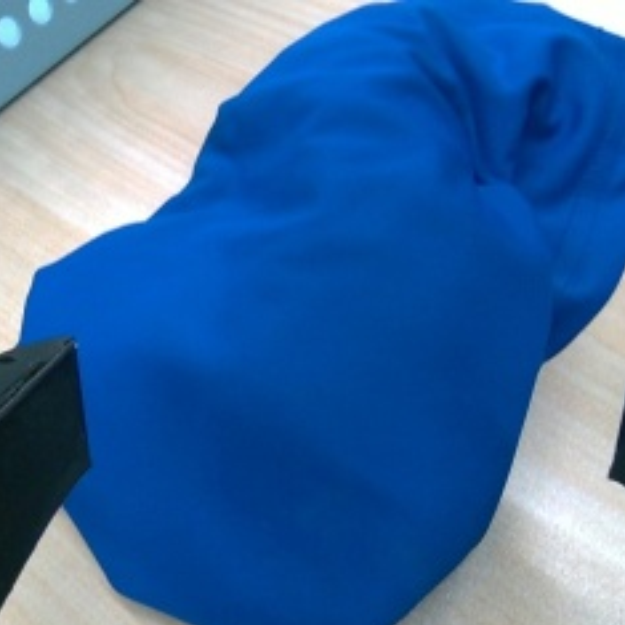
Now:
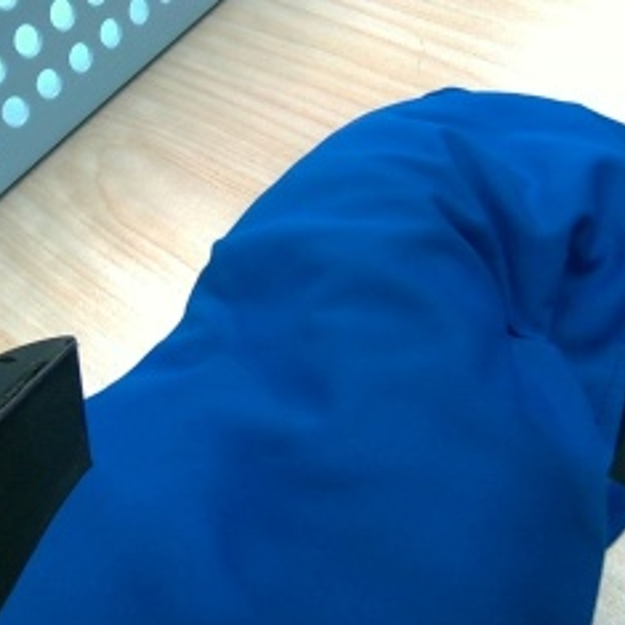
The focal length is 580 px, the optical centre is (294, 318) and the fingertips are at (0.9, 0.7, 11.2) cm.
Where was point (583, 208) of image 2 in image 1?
[542, 74]
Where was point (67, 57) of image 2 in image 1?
out of view
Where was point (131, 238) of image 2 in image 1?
[144, 123]
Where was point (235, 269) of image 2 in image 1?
[239, 125]
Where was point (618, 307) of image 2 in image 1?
[573, 165]
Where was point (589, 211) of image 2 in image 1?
[547, 78]
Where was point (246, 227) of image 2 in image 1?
[248, 91]
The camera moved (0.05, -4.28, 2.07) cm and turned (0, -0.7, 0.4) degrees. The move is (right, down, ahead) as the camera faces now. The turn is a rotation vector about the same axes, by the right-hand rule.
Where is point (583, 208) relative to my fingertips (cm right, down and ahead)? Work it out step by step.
Match in image 1: (542, 74)
Lens distortion: small
With the camera's turn undone = (542, 74) rotated by (0, 0.7, -0.4) degrees = (549, 71)
Parallax in y = 71 − 208 = -137 px
Pixels from centre = 71 − 318 = -247 px
Depth = (focal length × move down − pixels from centre × move ahead) ÷ parallax = (580 × (-4.28) − (-247) × 2.07) ÷ (-137) = (-2482.4 − (-511.29)) ÷ (-137) = -1971.11 ÷ (-137) = 14.4 cm
Right of the camera = (x − centre x) × depth ÷ focal length = (583 − 294) × 14.4 ÷ 580 = 7.2 cm
Down from the camera = (y − centre y) × depth ÷ focal length = (208 − 318) × 14.4 ÷ 580 = -2.7 cm
Offset = (right, down, depth) − fingertips = (7.2, -2.7, 14.4) − (0.9, 0.7, 11.2) = (6.3, -3.4, 3.2) cm
Between the fingers? no
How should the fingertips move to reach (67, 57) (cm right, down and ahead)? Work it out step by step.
Match in image 1: out of view, so can't triangulate
Estimated depth ≈ 18.9 cm
Right of the camera = (x − centre x) × depth ÷ focal length = (67 − 294) × 18.9 ÷ 580 = -7.4 cm
Down from the camera = (y − centre y) × depth ÷ focal length = (57 − 318) × 18.9 ÷ 580 = -8.5 cm
Offset = (right, down, depth) − fingertips = (-7.4, -8.5, 18.9) − (0.9, 0.7, 11.2) = (-8.3, -9.2, 7.7) cm
Between the fingers? no
